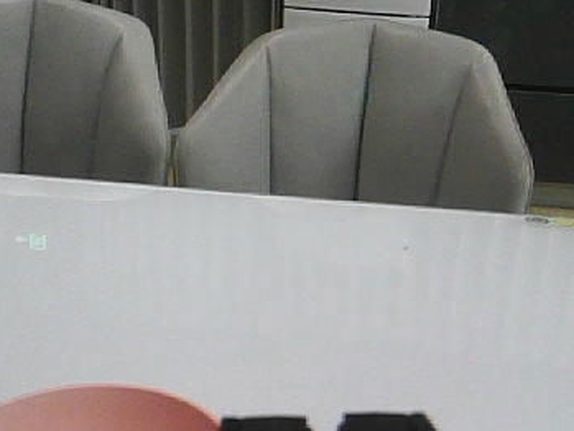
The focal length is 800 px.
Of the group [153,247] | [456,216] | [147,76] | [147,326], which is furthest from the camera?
[147,76]

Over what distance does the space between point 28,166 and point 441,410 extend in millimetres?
868

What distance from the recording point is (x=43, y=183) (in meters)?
0.897

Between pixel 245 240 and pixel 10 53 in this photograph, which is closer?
pixel 245 240

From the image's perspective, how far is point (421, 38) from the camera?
3.681 feet

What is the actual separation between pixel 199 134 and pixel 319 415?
648 millimetres

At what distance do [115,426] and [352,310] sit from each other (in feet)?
0.833

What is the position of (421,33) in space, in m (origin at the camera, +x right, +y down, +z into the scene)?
(0.188, -0.252, 1.129)

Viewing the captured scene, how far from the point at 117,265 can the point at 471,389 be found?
0.322 m

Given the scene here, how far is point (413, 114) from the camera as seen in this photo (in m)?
1.094

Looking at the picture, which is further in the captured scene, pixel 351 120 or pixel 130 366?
pixel 351 120

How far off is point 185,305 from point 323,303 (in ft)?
0.352

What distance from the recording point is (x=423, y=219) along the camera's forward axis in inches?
32.54

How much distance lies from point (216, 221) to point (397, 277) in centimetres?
20.8

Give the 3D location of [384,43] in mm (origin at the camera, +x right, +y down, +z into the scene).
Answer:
(135, -238, 1131)

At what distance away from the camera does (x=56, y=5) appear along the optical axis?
47.08 inches

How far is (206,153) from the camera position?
3.528 ft

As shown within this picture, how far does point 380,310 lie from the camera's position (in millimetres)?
623

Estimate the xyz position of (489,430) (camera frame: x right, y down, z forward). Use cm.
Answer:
(12.1, 12.8, 47.1)

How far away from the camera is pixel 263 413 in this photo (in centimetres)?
47.9

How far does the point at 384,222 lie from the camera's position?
2.665ft

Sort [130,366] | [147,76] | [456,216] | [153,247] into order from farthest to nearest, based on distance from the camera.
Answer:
[147,76]
[456,216]
[153,247]
[130,366]

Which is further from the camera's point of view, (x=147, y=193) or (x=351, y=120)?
(x=351, y=120)
